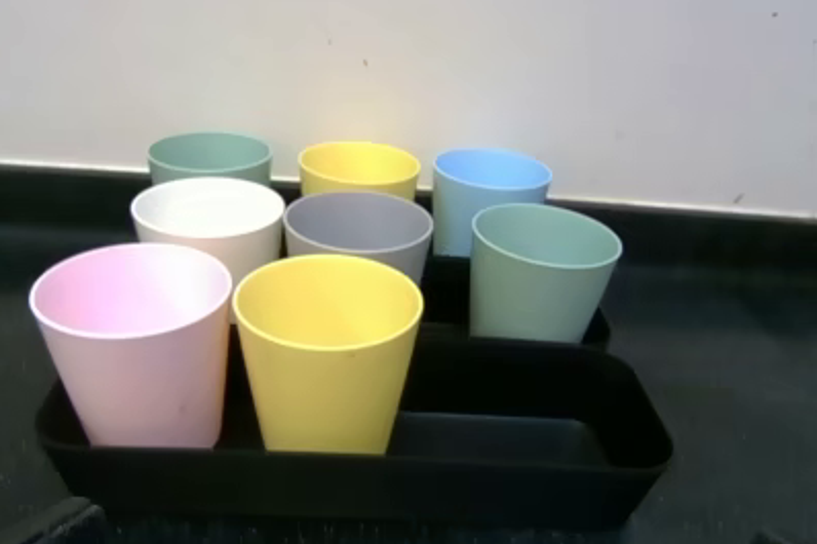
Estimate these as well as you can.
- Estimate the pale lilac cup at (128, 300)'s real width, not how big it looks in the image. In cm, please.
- approx. 6.5 centimetres
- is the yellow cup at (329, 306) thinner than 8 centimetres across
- yes
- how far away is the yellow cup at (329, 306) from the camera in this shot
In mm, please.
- approx. 296 millimetres
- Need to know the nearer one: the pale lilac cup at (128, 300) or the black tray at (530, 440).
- the pale lilac cup
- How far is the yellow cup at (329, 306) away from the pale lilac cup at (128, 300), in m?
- approx. 0.087 metres
